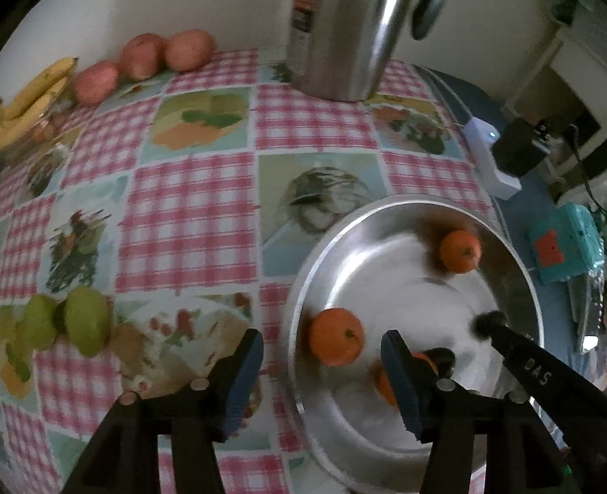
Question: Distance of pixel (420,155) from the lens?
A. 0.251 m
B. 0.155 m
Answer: A

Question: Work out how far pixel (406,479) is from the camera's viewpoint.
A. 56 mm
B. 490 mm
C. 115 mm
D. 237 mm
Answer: C

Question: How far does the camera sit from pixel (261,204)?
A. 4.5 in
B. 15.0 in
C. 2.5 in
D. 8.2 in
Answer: D

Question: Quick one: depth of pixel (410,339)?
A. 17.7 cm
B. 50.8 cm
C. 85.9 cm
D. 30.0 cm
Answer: A

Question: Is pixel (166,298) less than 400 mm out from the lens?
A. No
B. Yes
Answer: B

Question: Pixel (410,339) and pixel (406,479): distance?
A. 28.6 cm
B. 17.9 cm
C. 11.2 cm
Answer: C

